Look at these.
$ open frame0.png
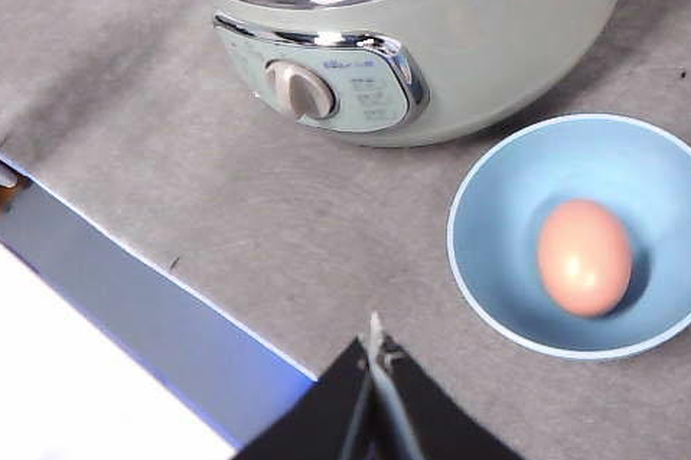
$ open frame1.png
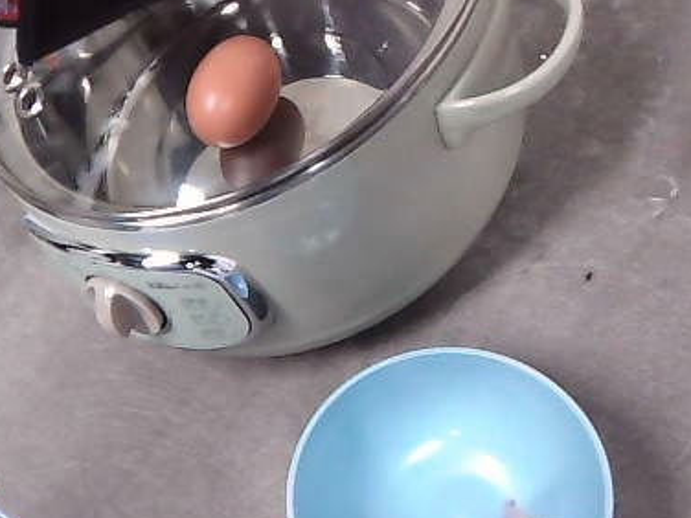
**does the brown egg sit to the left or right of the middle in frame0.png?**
right

